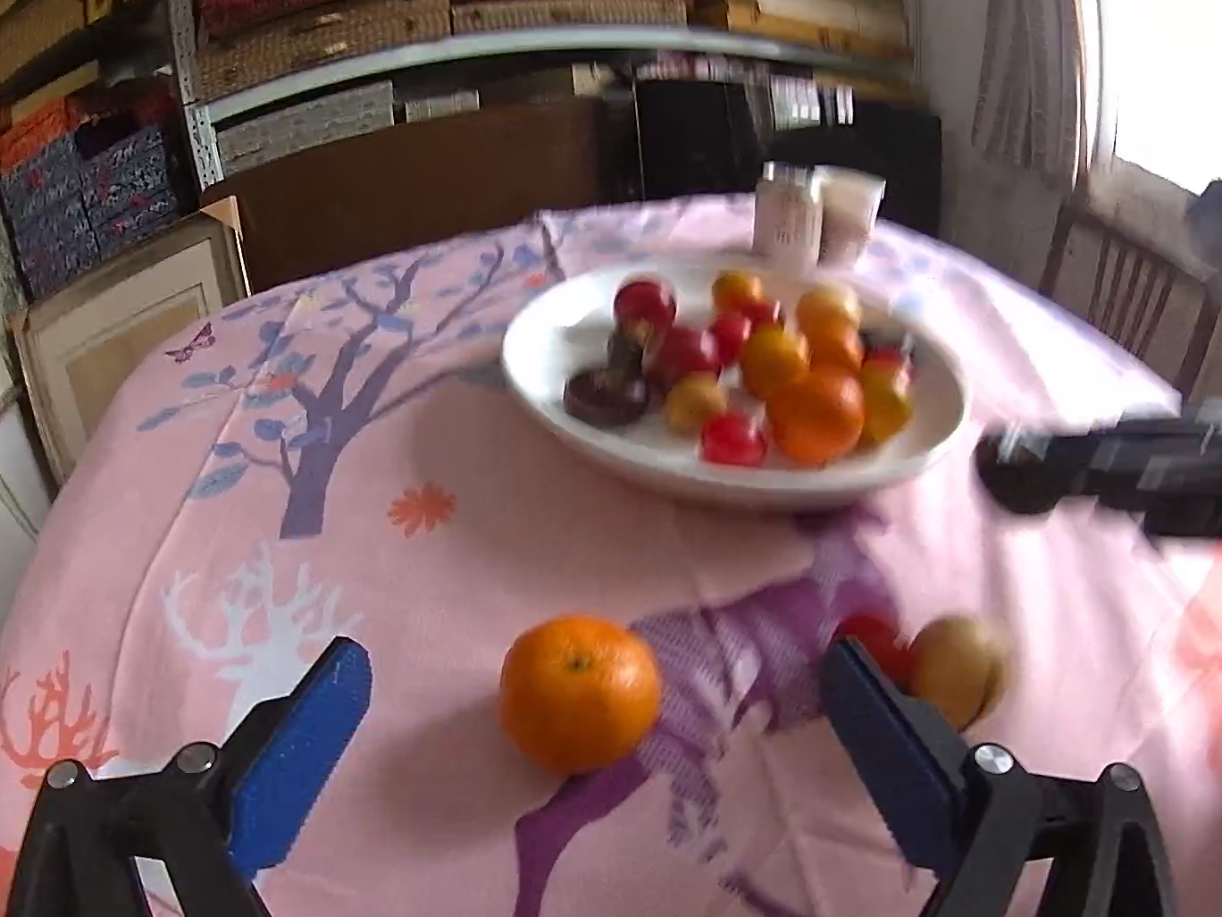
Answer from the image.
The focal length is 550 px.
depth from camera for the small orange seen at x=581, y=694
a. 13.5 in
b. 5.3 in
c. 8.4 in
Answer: b
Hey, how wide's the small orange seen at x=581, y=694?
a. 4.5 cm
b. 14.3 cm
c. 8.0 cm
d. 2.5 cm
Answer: a
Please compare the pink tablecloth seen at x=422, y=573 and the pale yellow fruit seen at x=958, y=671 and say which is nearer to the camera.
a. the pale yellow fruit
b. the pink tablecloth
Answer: a
